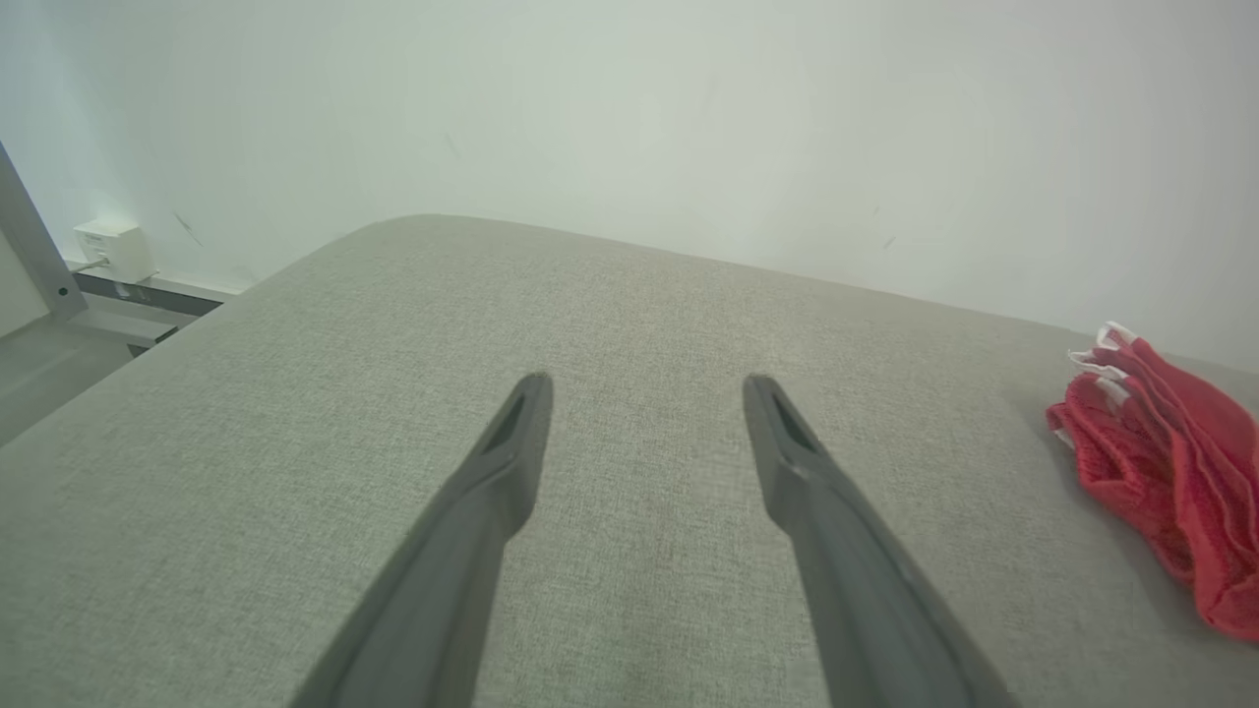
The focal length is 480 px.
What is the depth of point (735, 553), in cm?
19.9
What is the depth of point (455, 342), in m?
0.290
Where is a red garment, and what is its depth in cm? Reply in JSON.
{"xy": [1161, 434], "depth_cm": 22.0}
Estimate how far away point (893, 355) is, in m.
0.330
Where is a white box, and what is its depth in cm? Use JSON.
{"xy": [111, 242], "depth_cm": 72.8}
